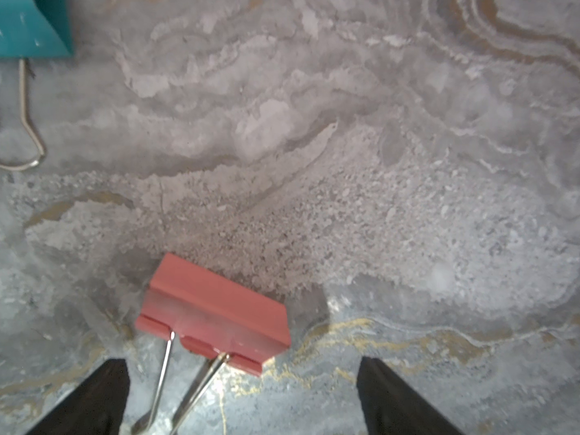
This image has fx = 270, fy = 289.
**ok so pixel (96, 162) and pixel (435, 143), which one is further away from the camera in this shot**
pixel (435, 143)

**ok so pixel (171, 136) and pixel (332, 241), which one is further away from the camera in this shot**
pixel (332, 241)

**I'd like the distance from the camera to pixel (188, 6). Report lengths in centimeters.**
approx. 9.0 centimeters

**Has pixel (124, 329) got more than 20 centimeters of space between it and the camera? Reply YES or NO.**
NO

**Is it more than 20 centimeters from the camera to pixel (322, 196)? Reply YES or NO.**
NO

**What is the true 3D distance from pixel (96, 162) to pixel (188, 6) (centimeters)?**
approx. 6.1 centimeters

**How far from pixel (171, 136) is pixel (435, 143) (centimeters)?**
approx. 10.3 centimeters

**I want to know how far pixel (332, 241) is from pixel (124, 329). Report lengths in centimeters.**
approx. 9.0 centimeters

